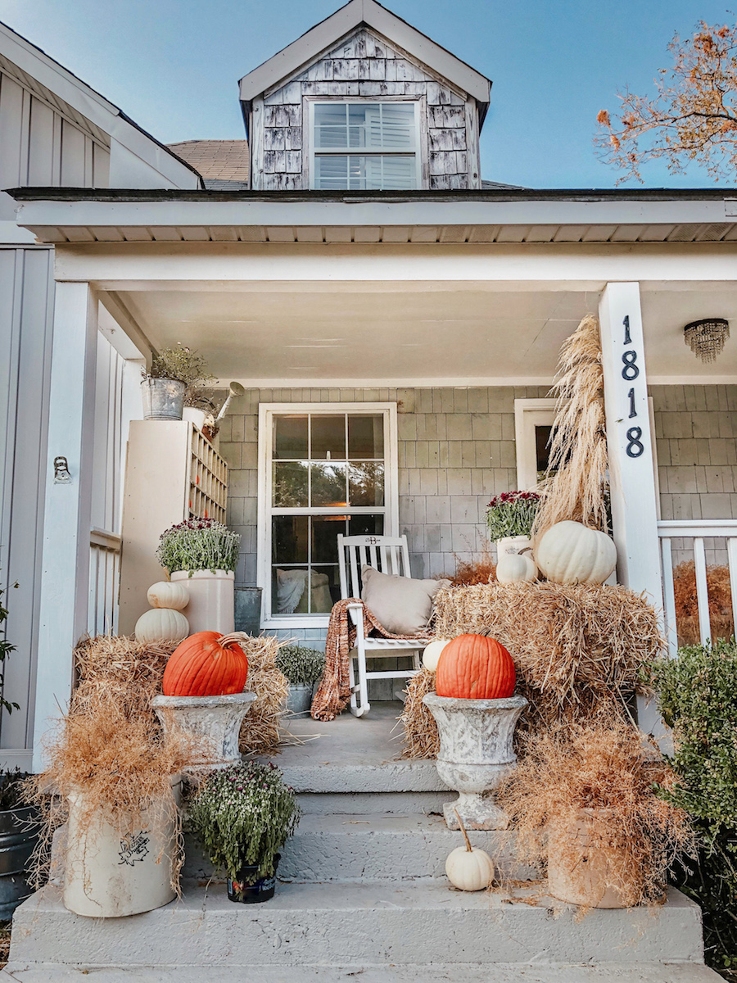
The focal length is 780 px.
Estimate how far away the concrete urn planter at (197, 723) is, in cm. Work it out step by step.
Edges: (152, 701), (254, 701)
Actual size ≈ 35.7 cm
Apparent size = 254 − 152 = 102 px
Depth = focal length × actual size / apparent size = 780 × 35.7 / 102 = 273.0 cm
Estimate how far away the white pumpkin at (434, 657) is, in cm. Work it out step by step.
Edges: (445, 640), (429, 671)
Actual size ≈ 15.7 cm
Apparent size = √((445 − 429)² + (671 − 640)²) = 35 px
Depth = focal length × actual size / apparent size = 780 × 15.7 / 35 = 349.9 cm
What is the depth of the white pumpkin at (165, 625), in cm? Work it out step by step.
Edges: (135, 626), (189, 624)
Actual size ≈ 24.9 cm
Apparent size = √((189 − 135)² + (626 − 624)²) = 54 px
Depth = focal length × actual size / apparent size = 780 × 24.9 / 54 = 359.7 cm
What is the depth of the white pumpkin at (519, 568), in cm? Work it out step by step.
Edges: (496, 569), (538, 569)
Actual size ≈ 19.6 cm
Apparent size = 538 − 496 = 42 px
Depth = focal length × actual size / apparent size = 780 × 19.6 / 42 = 364.0 cm
